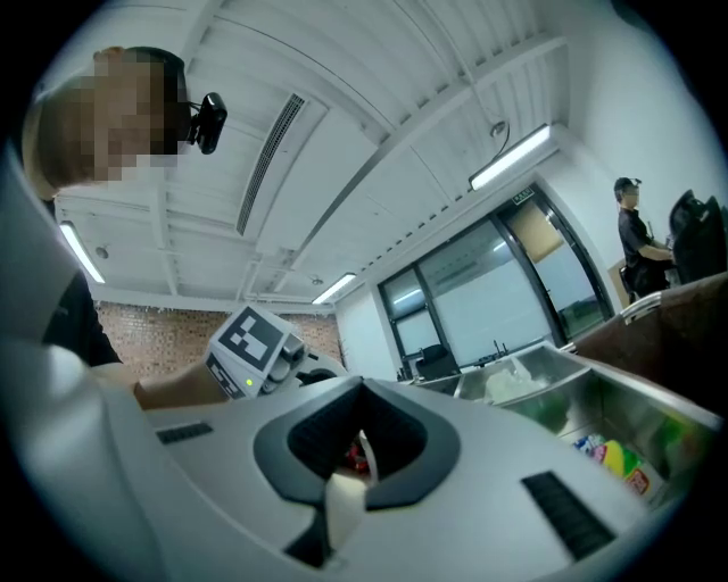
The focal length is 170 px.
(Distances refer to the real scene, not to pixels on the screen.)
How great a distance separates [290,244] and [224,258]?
4.066 ft

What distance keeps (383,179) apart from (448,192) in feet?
3.85

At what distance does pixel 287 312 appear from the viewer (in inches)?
145.35

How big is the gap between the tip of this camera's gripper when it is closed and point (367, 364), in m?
3.71

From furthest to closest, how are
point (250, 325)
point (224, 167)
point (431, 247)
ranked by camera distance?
point (431, 247)
point (224, 167)
point (250, 325)

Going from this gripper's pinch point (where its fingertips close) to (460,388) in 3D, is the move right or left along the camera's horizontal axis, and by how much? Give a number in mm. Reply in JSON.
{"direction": "right", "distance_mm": 205}

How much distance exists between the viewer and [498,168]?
1436 mm

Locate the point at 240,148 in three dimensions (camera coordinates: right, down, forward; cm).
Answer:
(-111.9, -127.1, 107.6)

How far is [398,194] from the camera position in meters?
2.18

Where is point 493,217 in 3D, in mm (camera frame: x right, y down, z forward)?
(2270, -1274, 2504)

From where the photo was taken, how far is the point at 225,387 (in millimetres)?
131

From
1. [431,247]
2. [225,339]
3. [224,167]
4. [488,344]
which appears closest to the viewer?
[225,339]

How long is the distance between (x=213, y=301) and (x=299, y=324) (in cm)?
195.4

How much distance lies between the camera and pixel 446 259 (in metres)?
3.05

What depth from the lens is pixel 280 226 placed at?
1.74 meters

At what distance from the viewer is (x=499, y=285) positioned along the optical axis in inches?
93.86

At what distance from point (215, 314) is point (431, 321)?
4280 mm

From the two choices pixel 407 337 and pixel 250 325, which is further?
pixel 407 337

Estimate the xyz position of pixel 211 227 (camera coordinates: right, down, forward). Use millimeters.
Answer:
(-1883, -753, 1617)

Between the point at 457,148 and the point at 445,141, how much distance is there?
0.23 m

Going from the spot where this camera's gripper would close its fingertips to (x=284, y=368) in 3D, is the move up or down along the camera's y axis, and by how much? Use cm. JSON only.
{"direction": "down", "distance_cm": 3.8}

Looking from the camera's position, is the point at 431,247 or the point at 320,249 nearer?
the point at 320,249

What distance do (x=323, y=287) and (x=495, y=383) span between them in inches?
155.08

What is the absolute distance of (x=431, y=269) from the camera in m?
3.22

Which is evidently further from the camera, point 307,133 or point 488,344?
point 488,344

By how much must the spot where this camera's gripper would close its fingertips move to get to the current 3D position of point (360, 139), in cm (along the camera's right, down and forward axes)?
(-3.3, -125.7, 101.1)

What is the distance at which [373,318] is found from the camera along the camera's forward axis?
11.612 ft
